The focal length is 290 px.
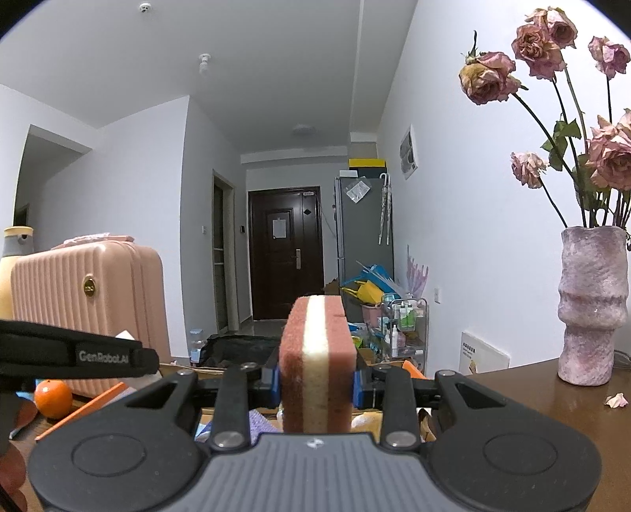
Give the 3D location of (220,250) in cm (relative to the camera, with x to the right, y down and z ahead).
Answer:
(-125.0, -44.1, 368.0)

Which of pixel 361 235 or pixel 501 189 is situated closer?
pixel 501 189

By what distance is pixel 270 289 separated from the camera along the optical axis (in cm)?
468.2

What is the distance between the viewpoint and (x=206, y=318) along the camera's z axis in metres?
3.05

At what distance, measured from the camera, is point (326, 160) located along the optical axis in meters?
4.38

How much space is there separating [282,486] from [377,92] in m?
3.03

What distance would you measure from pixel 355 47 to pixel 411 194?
1.33 metres

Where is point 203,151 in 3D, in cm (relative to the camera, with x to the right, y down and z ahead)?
(-124.5, -146.6, 283.8)

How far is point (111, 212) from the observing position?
243.6 centimetres

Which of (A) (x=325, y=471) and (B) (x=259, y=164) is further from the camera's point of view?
(B) (x=259, y=164)

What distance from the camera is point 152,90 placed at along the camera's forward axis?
6.730 ft

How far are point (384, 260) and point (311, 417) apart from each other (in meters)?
2.85

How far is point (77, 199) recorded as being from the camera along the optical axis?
2441 mm

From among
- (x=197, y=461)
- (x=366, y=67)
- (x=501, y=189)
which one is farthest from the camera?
(x=366, y=67)

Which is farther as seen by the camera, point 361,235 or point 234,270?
point 234,270

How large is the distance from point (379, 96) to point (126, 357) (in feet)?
10.03

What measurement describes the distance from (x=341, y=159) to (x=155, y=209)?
2993 millimetres

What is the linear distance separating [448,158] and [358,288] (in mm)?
1592

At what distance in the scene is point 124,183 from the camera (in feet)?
7.90

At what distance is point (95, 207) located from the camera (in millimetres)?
2439

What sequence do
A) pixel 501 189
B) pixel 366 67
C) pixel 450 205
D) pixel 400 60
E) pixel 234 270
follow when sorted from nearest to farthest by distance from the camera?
pixel 501 189
pixel 450 205
pixel 400 60
pixel 366 67
pixel 234 270

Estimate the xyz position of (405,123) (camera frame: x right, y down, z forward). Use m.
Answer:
(0.689, -1.250, 1.953)

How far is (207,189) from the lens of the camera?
303.5cm
